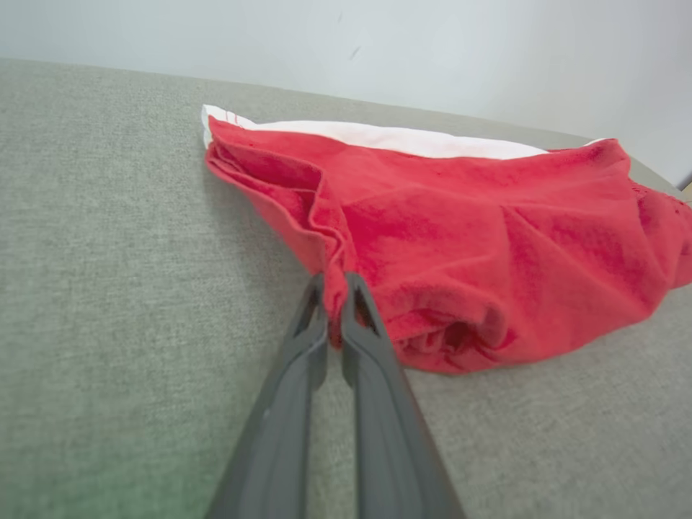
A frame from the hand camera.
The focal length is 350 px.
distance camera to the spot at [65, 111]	15.3 centimetres
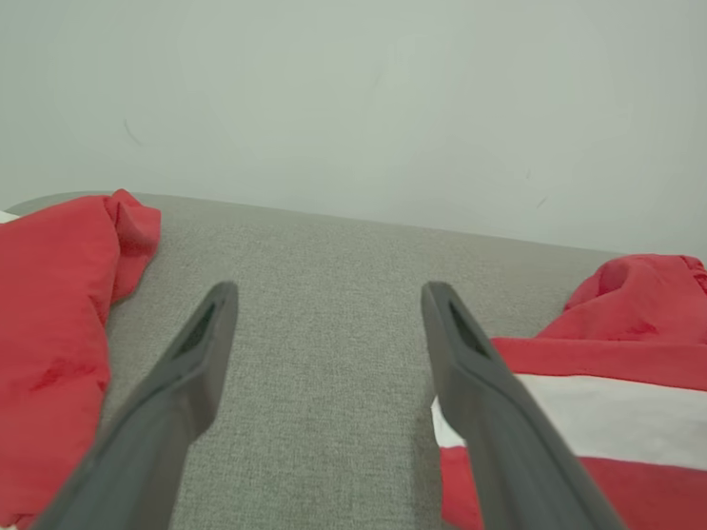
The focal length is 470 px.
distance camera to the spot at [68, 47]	52.6 centimetres
